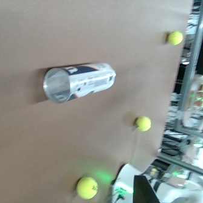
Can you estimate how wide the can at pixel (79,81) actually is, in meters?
0.072 meters
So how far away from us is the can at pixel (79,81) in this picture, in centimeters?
50.9 centimeters
